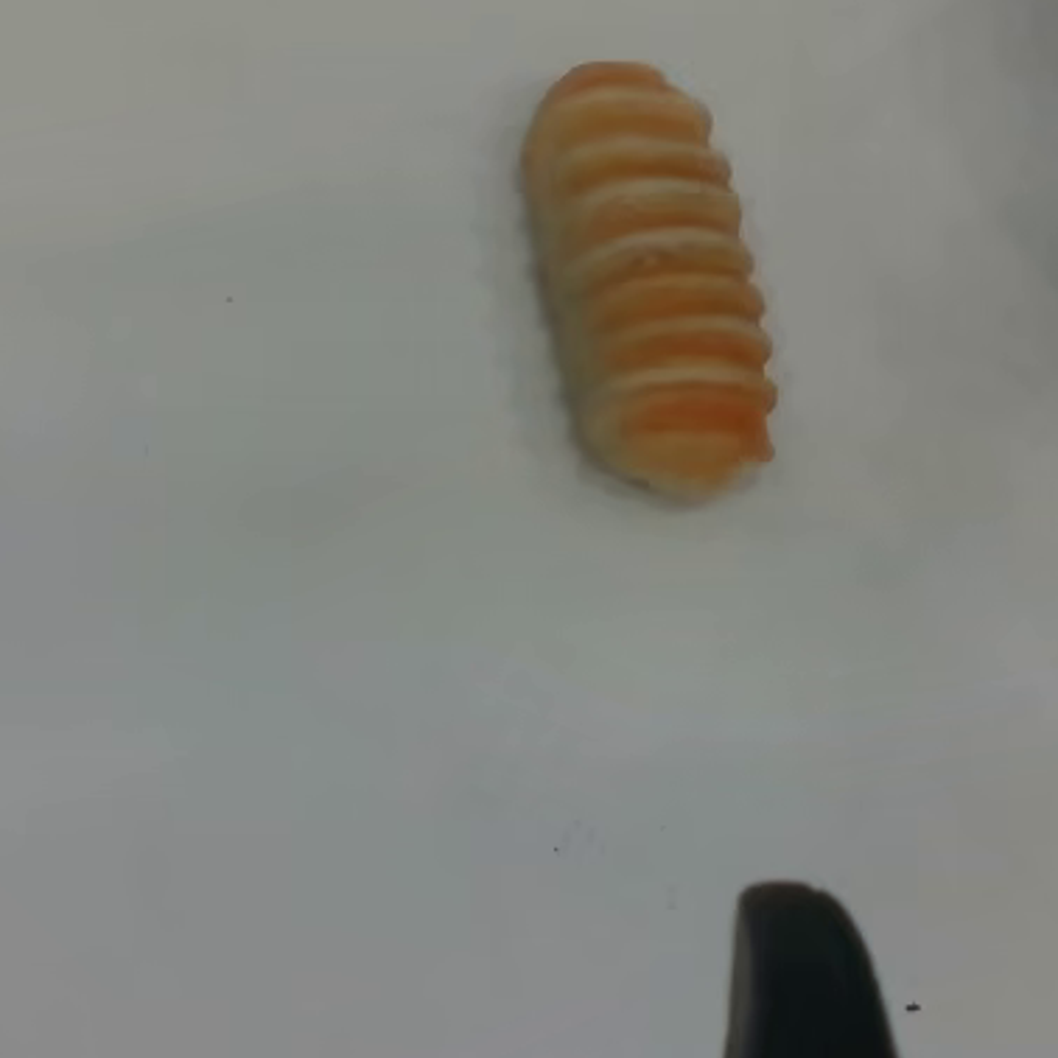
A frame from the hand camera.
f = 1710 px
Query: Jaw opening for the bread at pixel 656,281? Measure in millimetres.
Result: Maybe 67 millimetres.
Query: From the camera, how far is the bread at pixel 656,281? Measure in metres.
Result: That's 0.509 metres.
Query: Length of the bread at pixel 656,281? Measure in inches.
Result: I make the bread at pixel 656,281 about 5.8 inches.
